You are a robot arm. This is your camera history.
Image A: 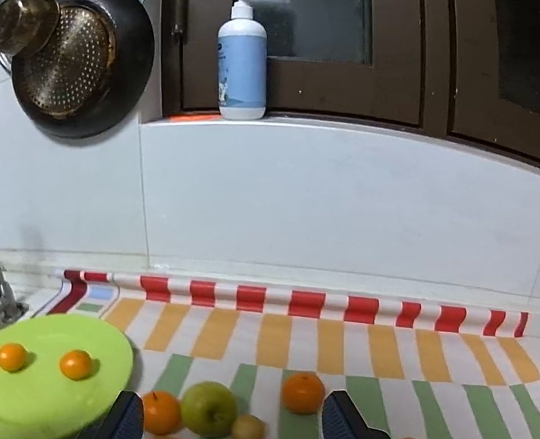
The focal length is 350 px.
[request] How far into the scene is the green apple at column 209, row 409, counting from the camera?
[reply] 9.7 inches
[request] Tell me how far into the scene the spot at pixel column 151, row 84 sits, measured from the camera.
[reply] 17.3 inches
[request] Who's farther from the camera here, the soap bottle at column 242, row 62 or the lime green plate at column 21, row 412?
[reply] the soap bottle
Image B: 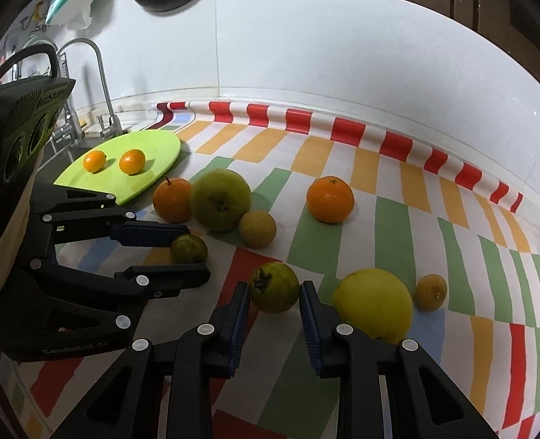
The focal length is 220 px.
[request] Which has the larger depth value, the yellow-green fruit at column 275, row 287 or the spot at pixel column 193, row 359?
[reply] the yellow-green fruit at column 275, row 287
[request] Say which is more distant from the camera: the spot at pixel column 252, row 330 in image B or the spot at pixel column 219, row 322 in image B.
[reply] the spot at pixel column 252, row 330 in image B
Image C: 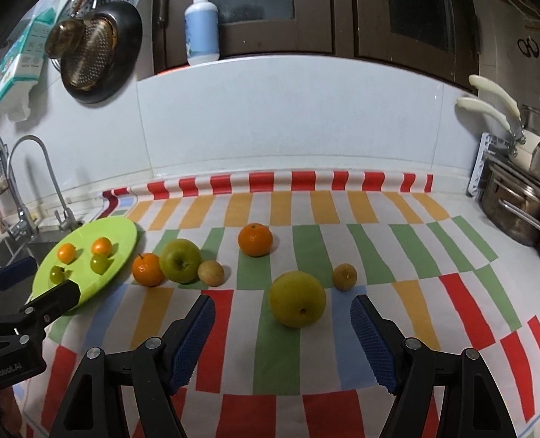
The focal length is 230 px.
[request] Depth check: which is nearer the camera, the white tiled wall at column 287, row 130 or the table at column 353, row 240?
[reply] the table
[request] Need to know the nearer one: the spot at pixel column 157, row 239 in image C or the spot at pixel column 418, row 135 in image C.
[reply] the spot at pixel column 157, row 239 in image C
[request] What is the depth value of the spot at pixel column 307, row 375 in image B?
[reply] 4.1 inches
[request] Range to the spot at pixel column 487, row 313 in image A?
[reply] 16.8 inches
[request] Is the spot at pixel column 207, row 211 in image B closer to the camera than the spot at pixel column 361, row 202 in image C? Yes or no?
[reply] yes
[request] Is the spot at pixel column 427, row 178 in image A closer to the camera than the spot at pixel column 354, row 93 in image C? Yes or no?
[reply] no
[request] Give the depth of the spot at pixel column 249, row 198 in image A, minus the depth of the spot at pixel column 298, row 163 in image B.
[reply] 7.4 inches
